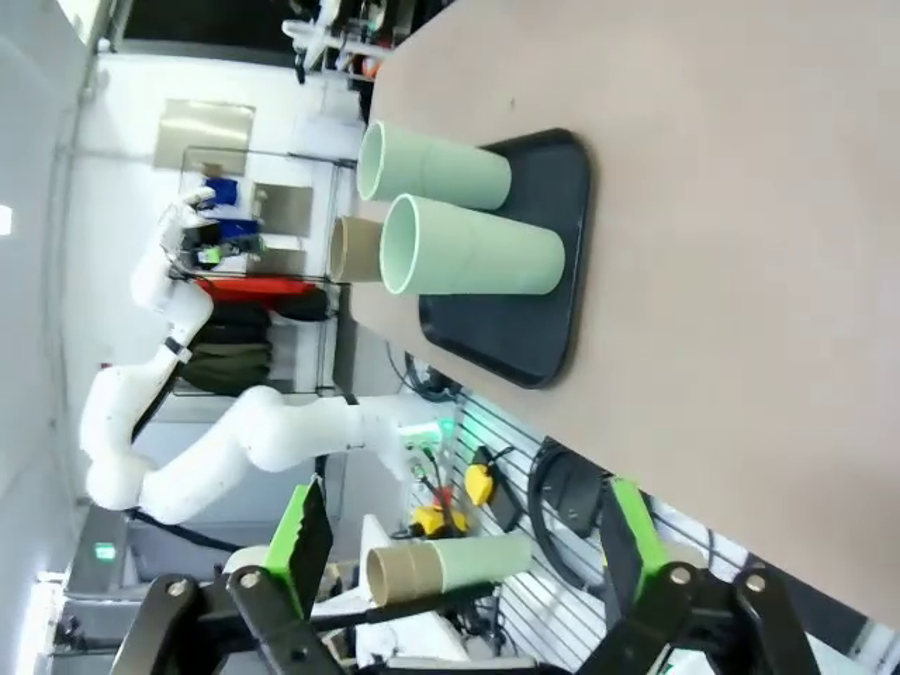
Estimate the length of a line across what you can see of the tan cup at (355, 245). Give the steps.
Real size ≈ 7.9 cm
Edge pixels: (354, 282), (356, 219)
Size in the image = √((356 − 354)² + (282 − 219)²) = 63 px
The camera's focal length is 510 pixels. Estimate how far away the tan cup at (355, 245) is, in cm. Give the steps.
Depth = focal length × real size ÷ size in the image = 510 × 7.9 ÷ 63 = 64.0 cm
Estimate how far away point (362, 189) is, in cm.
55.0
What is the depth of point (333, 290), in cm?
433.6
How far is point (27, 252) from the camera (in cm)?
264.7
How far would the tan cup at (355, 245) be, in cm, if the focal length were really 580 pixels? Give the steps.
Depth = focal length × real size ÷ size in the image = 580 × 7.9 ÷ 63 = 72.7 cm
